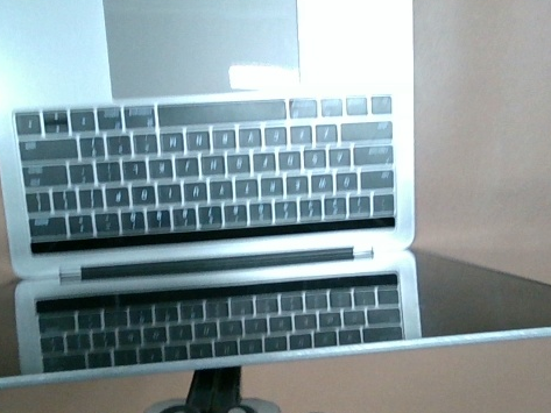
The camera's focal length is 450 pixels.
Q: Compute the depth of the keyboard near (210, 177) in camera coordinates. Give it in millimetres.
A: Roughly 327 millimetres from the viewpoint.
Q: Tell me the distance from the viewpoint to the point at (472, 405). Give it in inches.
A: That's 15.3 inches.
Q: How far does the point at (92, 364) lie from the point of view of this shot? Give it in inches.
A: That's 8.0 inches.
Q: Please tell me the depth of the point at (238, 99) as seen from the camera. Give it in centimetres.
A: Roughly 32.3 centimetres from the viewpoint.
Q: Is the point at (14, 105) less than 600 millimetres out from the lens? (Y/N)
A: Y.
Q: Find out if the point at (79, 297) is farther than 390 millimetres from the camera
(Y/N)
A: N.
